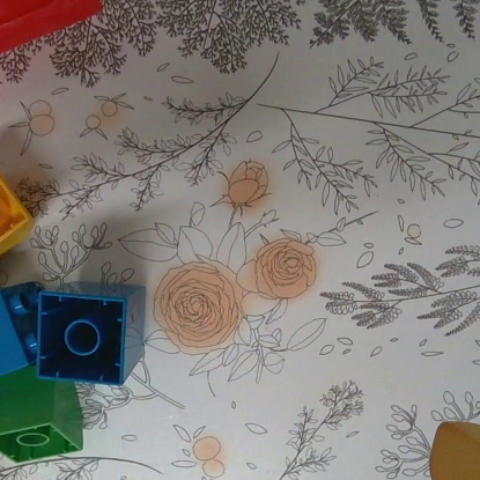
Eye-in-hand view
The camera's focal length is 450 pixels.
Going from the bottom of the image toward the top, which do you get to later: the small green brick at pixel (x=31, y=419) or the dark blue hollow brick at pixel (x=83, y=336)?
a: the dark blue hollow brick
b: the small green brick
Answer:
a: the dark blue hollow brick
If y counts upward from the bottom of the image, does min(y of the dark blue hollow brick at pixel (x=83, y=336), y of the small green brick at pixel (x=31, y=419)) equal the y of the dark blue hollow brick at pixel (x=83, y=336)?
a: yes
b: no
Answer:
b: no
